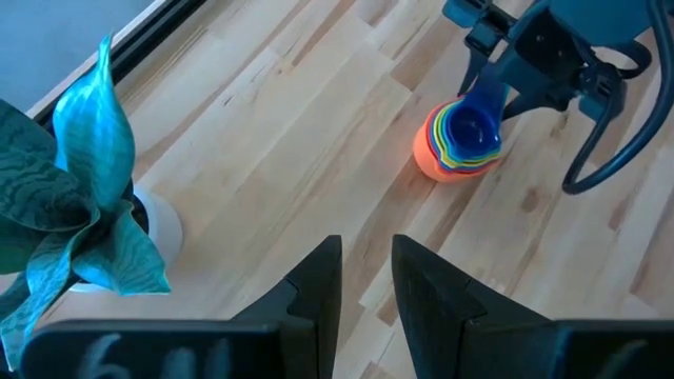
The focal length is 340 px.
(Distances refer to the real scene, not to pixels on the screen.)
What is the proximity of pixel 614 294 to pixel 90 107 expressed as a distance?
0.543 m

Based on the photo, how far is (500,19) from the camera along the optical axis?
307 millimetres

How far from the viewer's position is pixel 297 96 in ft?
1.346

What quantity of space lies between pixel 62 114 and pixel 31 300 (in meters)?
0.096

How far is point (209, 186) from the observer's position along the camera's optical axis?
373mm

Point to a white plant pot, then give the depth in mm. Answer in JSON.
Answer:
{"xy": [161, 226], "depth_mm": 308}

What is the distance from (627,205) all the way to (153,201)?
55.9 cm

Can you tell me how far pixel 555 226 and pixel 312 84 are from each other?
1.137 ft

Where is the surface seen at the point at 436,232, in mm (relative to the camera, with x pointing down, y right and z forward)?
(46, 113, 396)

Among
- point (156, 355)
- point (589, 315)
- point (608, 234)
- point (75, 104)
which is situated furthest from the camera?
point (608, 234)

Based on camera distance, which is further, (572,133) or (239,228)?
(572,133)

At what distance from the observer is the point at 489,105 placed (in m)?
0.361

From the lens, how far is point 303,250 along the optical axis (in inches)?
14.66

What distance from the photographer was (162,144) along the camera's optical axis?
0.376m

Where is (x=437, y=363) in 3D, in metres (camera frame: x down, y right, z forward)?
(0.037, 0.021, 0.073)

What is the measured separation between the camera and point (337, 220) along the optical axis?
384 mm

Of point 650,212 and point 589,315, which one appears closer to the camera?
point 589,315

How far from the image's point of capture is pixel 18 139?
0.190m
